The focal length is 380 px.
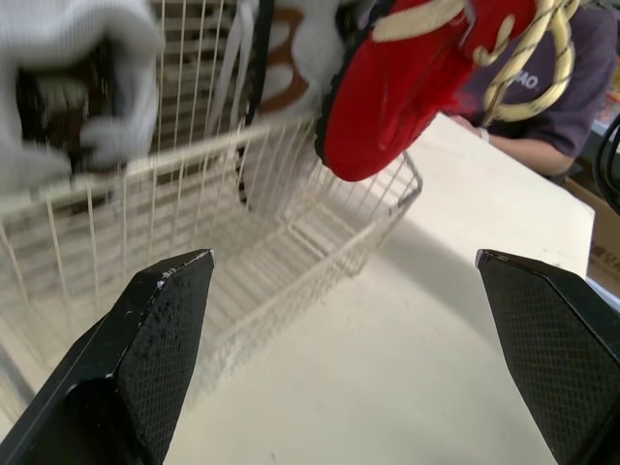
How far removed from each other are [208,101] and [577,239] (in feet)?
1.725

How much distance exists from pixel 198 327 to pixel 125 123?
71 mm

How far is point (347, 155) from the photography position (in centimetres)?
19.9

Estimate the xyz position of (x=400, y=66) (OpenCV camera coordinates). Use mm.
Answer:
(37, -72, 166)

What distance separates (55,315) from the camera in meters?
0.198

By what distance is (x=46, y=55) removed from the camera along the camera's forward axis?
0.317 ft

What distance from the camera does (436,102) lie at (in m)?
0.178

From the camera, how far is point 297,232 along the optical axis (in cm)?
31.7

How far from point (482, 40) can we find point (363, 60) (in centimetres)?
4.9

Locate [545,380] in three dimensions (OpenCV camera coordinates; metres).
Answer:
(0.044, 0.028, 0.072)

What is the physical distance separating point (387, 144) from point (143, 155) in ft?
0.375

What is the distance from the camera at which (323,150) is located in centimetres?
20.9

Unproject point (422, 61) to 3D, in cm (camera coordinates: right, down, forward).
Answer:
(4.6, -7.2, 16.1)

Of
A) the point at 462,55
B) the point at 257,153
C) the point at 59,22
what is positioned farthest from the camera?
the point at 257,153

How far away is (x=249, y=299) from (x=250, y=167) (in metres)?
0.087

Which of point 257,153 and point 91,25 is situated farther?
point 257,153

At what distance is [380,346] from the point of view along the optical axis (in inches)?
10.77

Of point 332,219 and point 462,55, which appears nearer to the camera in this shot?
point 462,55

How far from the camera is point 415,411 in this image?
9.68 inches

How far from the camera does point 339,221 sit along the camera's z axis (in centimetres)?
35.0

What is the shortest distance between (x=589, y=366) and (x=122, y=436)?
75 mm

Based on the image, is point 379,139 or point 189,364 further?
point 379,139

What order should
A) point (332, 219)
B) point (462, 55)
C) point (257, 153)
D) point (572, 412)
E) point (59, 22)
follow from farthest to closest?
point (332, 219) → point (257, 153) → point (462, 55) → point (59, 22) → point (572, 412)
